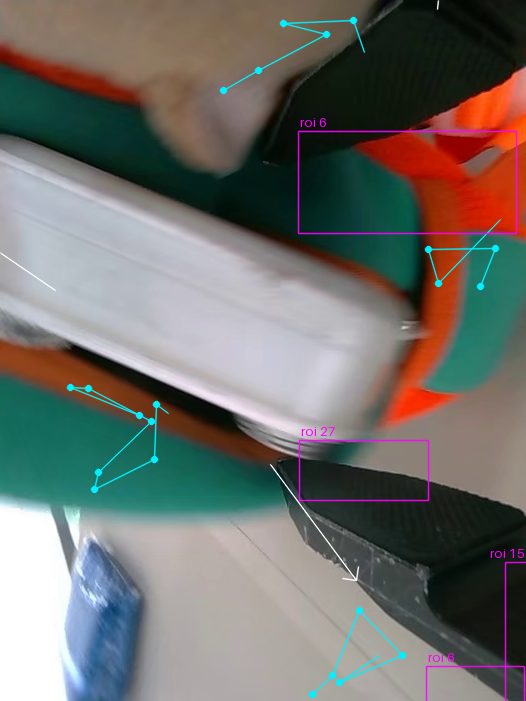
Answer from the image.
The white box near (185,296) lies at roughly 8 cm from the camera.
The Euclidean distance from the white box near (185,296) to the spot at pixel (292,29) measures 5 cm.
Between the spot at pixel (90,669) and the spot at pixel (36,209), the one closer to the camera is the spot at pixel (36,209).
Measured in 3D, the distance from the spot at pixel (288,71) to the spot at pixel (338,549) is 8 cm.
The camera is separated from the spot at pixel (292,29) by 7 cm.
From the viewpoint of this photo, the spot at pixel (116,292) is 8 cm away.
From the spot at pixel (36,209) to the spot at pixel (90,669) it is 57 cm.
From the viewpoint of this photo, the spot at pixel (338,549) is 7 cm away.
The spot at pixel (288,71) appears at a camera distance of 7 cm.
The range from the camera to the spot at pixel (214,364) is 8 cm.
